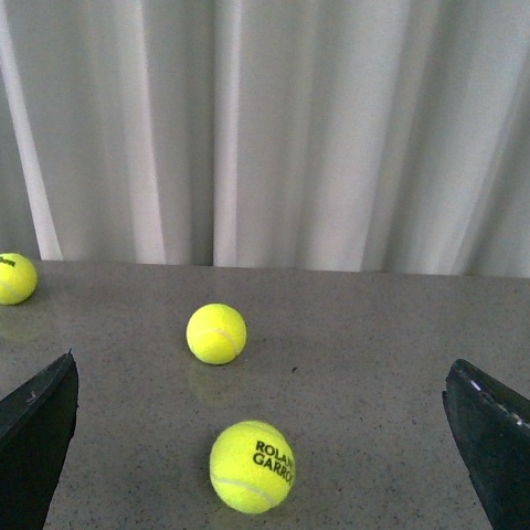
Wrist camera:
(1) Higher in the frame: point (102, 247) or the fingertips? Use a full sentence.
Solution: In the frame, point (102, 247) appears higher than the fingertips.
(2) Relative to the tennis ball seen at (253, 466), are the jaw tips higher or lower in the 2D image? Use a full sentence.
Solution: In the 2D image, the jaw tips appear higher than the tennis ball seen at (253, 466).
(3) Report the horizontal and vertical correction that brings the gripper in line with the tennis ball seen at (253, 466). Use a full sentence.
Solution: Along its own axes, the gripper should go toward the tennis ball seen at (253, 466) by 0.7 in to the right and 8.7 in down.
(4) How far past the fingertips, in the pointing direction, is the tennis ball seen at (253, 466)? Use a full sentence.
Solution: Along the gripper's pointing direction, the tennis ball seen at (253, 466) lies ahead of the fingertips by 5.3 in.
